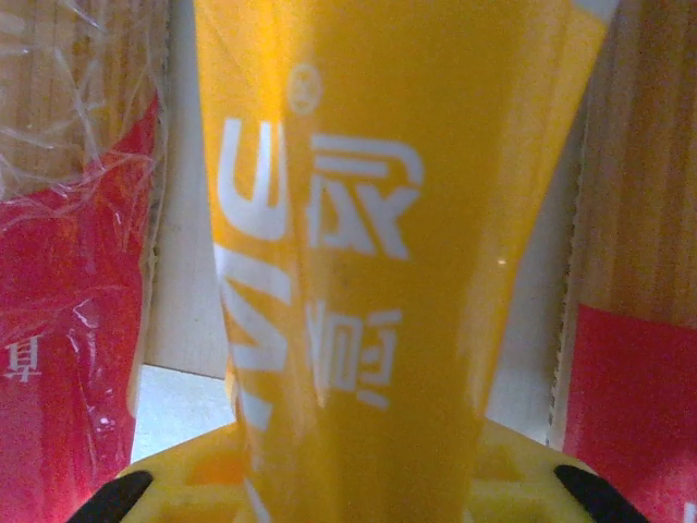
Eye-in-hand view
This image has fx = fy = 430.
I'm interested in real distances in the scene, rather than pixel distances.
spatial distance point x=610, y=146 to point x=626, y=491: 0.07 metres.
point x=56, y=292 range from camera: 0.10 metres.
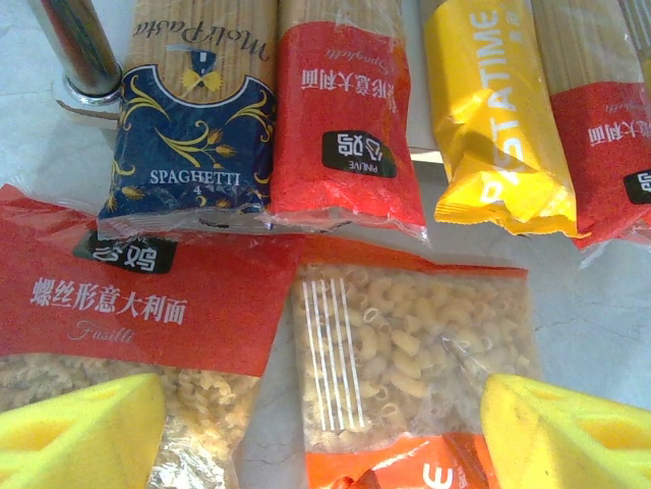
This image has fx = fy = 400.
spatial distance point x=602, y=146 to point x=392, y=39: 0.15 metres.
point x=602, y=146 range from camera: 0.24 metres.
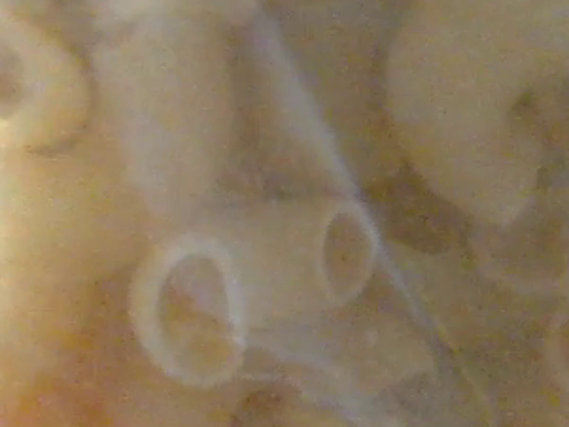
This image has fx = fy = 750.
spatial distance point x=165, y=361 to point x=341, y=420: 0.02 metres.
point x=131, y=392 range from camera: 0.07 metres.
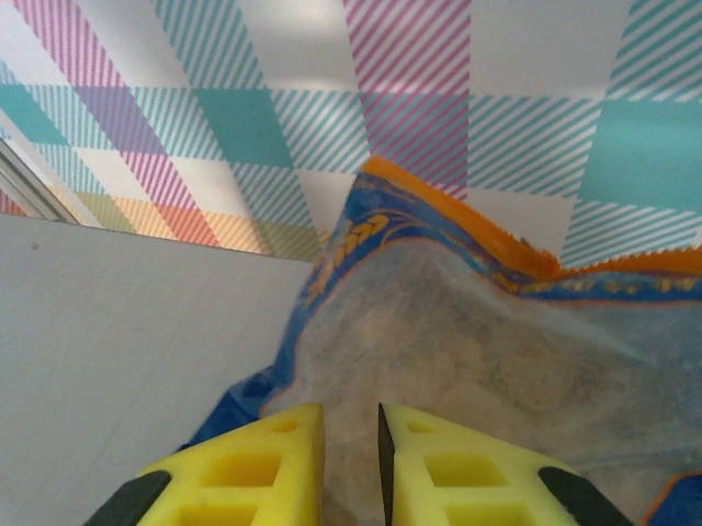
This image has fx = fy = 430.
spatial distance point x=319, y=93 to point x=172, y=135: 0.21 metres.
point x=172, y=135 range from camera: 0.48 metres.
